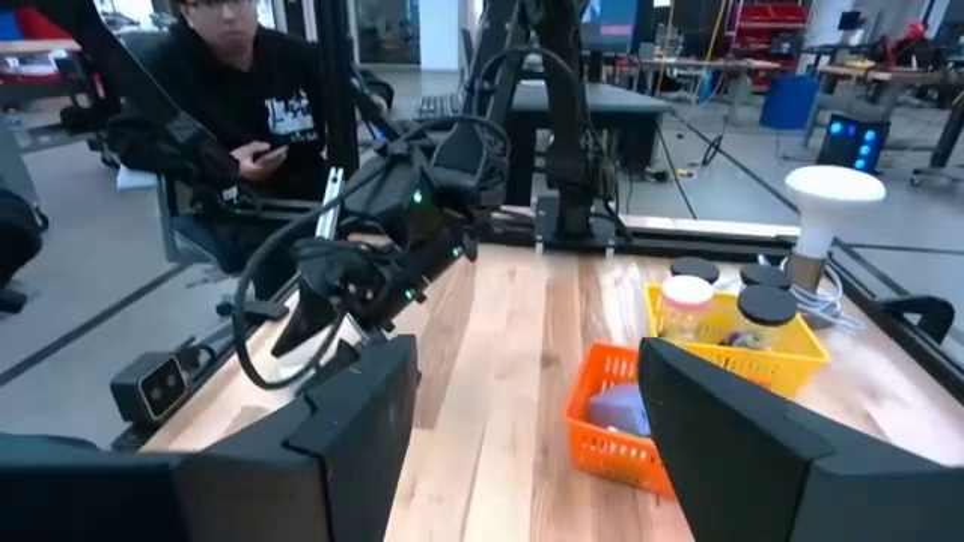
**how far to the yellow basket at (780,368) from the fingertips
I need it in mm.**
The gap is 430 millimetres.

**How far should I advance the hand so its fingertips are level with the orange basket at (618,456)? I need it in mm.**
Around 200 millimetres to go.

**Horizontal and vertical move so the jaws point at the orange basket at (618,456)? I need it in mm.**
Shift it 91 millimetres to the right and 202 millimetres down.

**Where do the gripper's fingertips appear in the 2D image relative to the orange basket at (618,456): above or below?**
The gripper's fingertips appear above the orange basket at (618,456) in the 2D image.

